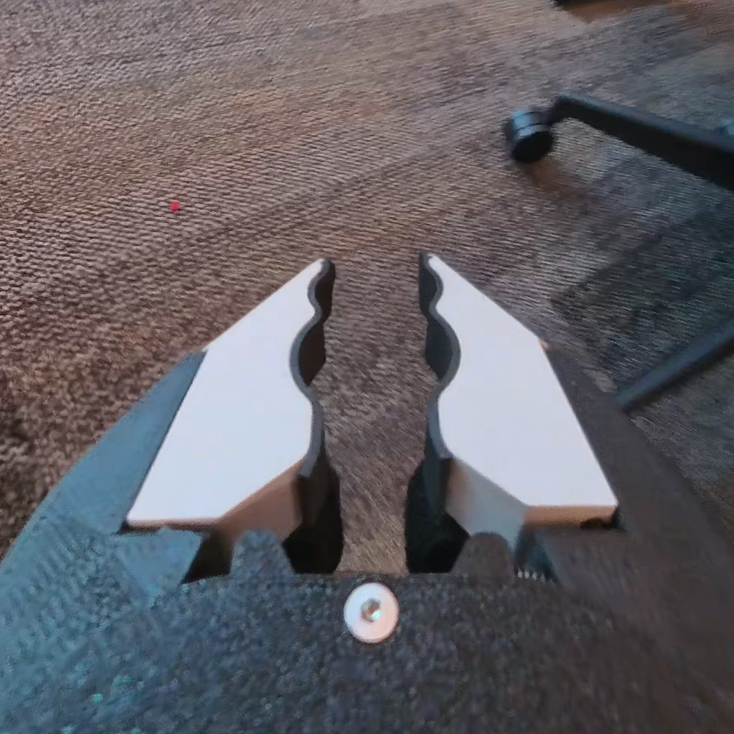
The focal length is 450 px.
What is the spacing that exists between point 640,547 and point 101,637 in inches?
2.62

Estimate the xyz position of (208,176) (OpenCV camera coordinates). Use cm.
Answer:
(-17.4, -21.2, 47.1)

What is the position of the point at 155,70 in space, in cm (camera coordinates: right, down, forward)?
(-25.5, -36.0, 49.9)

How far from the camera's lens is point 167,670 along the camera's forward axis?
0.051 meters

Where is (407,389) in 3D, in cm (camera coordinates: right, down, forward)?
(4.1, 1.8, 44.4)

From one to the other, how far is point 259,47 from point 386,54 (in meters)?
0.179

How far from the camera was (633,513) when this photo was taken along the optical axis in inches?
2.62

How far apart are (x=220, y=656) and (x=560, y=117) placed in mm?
635

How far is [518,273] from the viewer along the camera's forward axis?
0.515 metres

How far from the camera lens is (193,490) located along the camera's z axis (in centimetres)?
7.1

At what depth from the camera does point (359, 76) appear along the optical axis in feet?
1.842

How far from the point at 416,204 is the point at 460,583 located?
1.683 ft

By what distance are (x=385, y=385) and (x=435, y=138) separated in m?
0.350

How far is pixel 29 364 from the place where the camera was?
38.5 centimetres

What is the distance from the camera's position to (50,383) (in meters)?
0.384

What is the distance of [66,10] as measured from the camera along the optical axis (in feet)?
1.634

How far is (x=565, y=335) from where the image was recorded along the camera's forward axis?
500 mm
